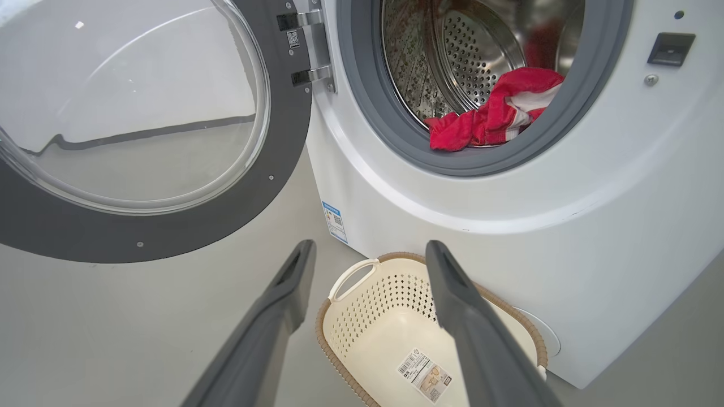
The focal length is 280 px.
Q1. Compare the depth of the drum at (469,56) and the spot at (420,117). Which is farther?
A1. That's the drum at (469,56).

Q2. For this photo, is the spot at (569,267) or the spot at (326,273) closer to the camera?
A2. The spot at (569,267) sits closer.

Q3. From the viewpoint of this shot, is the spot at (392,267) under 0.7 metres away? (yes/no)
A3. Yes.

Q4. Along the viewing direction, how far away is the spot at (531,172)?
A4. 0.298 metres.

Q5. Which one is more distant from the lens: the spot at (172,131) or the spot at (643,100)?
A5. It would be the spot at (172,131).

